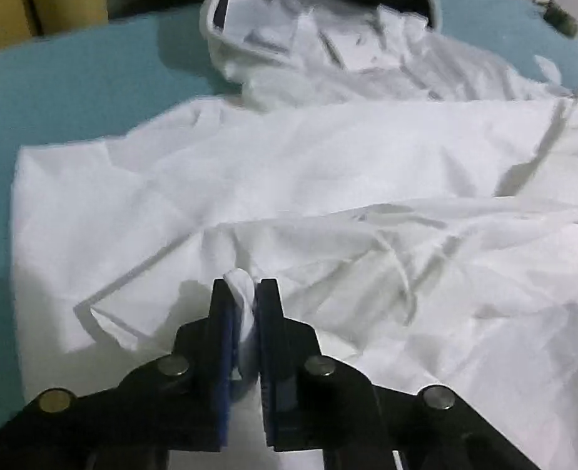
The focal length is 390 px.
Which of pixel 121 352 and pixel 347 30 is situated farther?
pixel 347 30

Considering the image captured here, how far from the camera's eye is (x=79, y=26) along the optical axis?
0.958 feet

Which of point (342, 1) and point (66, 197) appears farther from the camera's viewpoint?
point (342, 1)

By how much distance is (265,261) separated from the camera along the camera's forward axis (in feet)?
0.49

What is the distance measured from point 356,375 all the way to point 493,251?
0.12m

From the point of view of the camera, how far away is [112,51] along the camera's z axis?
0.818ft

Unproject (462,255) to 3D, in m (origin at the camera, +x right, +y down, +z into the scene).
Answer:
(0.079, 0.011, 0.162)

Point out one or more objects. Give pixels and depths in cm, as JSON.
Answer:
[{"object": "large white garment", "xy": [373, 168], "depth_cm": 18.8}]

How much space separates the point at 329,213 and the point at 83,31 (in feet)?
0.89

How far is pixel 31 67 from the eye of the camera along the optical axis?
0.23m

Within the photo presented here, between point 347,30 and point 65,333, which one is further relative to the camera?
point 347,30

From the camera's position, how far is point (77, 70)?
0.23m

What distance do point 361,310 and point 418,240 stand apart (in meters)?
0.04

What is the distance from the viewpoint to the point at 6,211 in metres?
0.16

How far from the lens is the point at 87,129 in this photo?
198mm

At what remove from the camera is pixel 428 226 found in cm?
16.8

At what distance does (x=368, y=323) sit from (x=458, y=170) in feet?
0.36

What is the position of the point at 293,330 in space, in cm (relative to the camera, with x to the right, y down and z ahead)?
(0.2, 2.5, 9.8)
